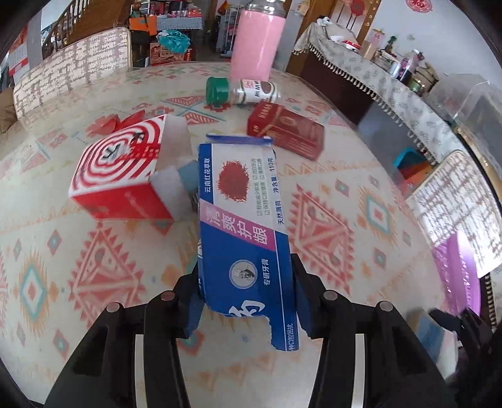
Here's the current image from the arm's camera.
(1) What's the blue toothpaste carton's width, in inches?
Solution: 1.8in
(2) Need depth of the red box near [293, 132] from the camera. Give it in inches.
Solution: 7.8in
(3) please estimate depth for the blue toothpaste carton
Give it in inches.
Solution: 3.6in
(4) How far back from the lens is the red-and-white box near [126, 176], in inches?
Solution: 3.7in
